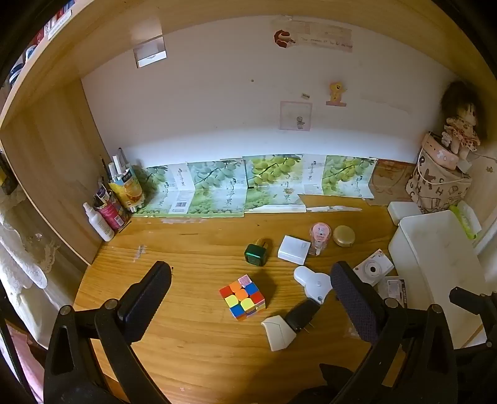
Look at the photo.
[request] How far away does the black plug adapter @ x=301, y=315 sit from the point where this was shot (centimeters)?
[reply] 26.5
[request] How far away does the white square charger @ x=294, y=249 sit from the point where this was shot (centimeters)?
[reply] 35.4
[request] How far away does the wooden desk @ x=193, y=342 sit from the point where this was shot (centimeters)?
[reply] 26.3
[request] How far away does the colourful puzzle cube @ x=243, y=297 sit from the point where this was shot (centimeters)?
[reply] 27.2
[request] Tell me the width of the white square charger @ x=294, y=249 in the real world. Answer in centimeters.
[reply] 5.5
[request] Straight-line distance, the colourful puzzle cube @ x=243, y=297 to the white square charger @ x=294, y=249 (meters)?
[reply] 0.138
